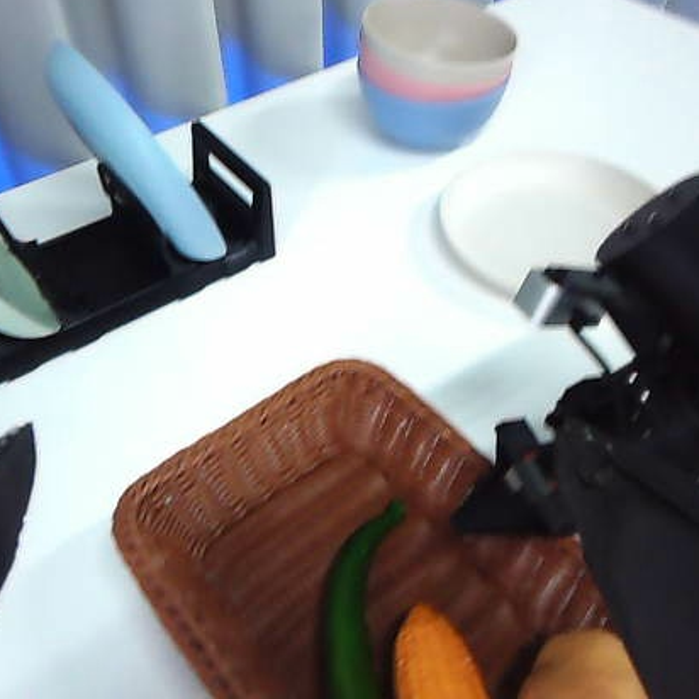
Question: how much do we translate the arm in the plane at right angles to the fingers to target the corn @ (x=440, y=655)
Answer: Right: 2.7 in / down: 9.1 in.

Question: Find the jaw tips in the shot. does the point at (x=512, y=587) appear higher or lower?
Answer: Lower.

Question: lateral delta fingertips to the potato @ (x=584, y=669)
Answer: Right: 5.1 in.

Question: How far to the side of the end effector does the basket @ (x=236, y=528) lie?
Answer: Left: 1.5 in.

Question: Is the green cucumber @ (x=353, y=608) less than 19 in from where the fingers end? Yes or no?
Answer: Yes.

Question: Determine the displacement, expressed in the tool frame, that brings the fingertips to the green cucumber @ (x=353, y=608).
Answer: Right: 1.1 in / down: 9.2 in / forward: 8.5 in.

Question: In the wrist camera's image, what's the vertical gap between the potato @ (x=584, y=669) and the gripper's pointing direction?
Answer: Down: 8.4 in.

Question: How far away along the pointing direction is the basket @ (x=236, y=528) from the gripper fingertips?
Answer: 11.1 in.

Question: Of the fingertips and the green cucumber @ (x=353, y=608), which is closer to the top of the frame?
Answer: The fingertips.

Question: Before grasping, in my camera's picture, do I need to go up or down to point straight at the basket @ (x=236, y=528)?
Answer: Down.

